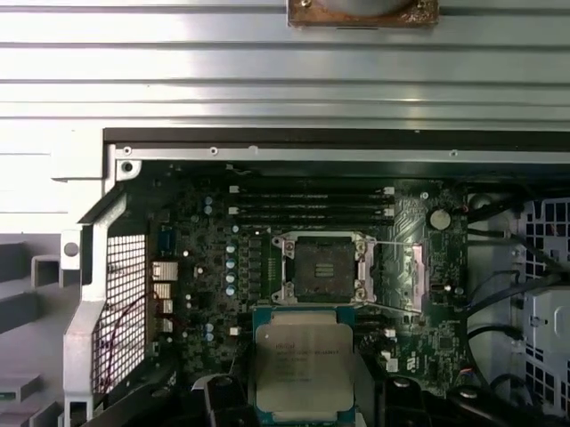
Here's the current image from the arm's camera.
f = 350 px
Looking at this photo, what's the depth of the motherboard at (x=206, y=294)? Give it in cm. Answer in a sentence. The motherboard at (x=206, y=294) has a depth from the camera of 34.9 centimeters.
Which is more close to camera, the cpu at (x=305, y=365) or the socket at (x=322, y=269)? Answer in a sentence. Looking at the cpu at (x=305, y=365) and the socket at (x=322, y=269), what sits nearer the lens is the cpu.
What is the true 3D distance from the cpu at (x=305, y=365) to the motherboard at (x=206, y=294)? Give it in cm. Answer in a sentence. The segment joining the cpu at (x=305, y=365) and the motherboard at (x=206, y=294) has a length of 21.4 centimeters.
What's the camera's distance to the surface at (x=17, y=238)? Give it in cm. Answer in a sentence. Seen from the camera, the surface at (x=17, y=238) lies at a depth of 36.9 centimeters.
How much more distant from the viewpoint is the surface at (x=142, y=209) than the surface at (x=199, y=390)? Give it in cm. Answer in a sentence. How much farther the surface at (x=142, y=209) is than the surface at (x=199, y=390) from the camera: 15.9 centimeters.
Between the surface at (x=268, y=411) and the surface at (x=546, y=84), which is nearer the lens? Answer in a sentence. Of the surface at (x=546, y=84) and the surface at (x=268, y=411), nearest the camera position is the surface at (x=268, y=411).
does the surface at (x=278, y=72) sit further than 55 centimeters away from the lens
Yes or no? No
